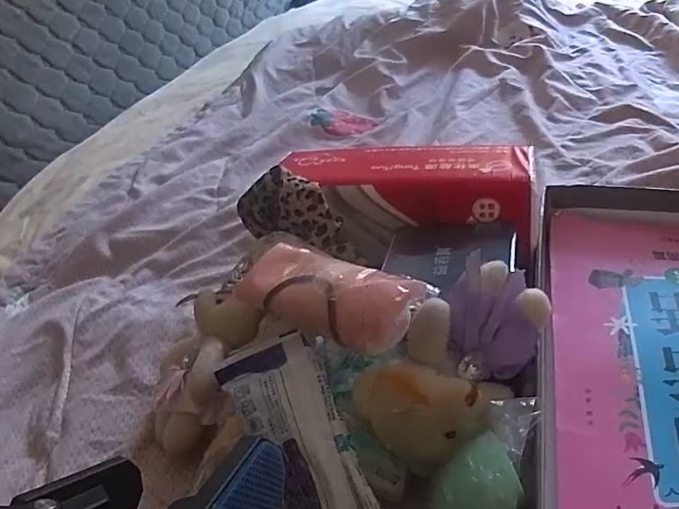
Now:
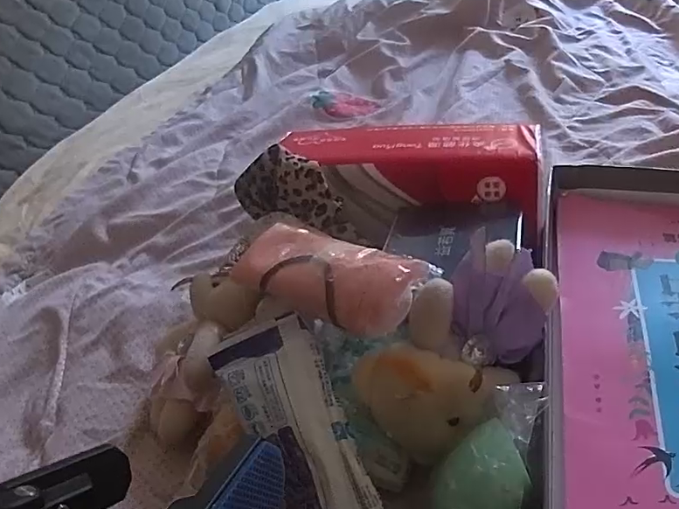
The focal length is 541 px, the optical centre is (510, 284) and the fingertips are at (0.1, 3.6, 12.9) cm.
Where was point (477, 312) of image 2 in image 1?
[473, 330]
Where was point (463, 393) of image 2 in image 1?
[459, 408]
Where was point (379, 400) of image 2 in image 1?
[379, 413]
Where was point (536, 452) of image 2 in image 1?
[529, 464]
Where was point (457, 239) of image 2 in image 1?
[453, 258]
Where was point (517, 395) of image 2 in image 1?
[511, 409]
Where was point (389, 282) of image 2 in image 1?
[388, 302]
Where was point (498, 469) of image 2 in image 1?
[493, 480]
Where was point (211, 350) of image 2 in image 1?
[216, 365]
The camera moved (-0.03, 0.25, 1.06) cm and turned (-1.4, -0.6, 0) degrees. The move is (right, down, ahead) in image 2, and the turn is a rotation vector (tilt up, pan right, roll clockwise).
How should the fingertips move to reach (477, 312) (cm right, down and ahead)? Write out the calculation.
Match in image 1: (473, 330)
Lens distortion: small
With the camera's turn undone = (473, 330) rotated by (1.4, 0.6, 0) degrees = (479, 317)
Disparity in y = 317 − 312 = 5 px, too small to triangulate
Depth ≈ 22.6 cm
Right of the camera = (x − centre x) × depth ÷ focal length = (477 − 510) × 22.6 ÷ 541 = -1.4 cm
Down from the camera = (y − centre y) × depth ÷ focal length = (312 − 284) × 22.6 ÷ 541 = 1.2 cm
Offset = (right, down, depth) − fingertips = (-1.4, 1.2, 22.6) − (0.1, 3.6, 12.9) = (-1.5, -2.4, 9.7) cm
If I closed now, would that point be between the fingertips? no
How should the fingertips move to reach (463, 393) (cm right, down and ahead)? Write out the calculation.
Match in image 1: (459, 408)
Lens distortion: small
With the camera's turn undone = (459, 408) rotated by (1.4, 0.6, 0) degrees = (465, 394)
Disparity in x = 465 − 463 = 2 px, too small to triangulate
Depth ≈ 21.4 cm
Right of the camera = (x − centre x) × depth ÷ focal length = (463 − 510) × 21.4 ÷ 541 = -1.9 cm
Down from the camera = (y − centre y) × depth ÷ focal length = (393 − 284) × 21.4 ÷ 541 = 4.3 cm
Offset = (right, down, depth) − fingertips = (-1.9, 4.3, 21.4) − (0.1, 3.6, 12.9) = (-2.0, 0.7, 8.5) cm
If I closed now, would that point be between the fingertips? no
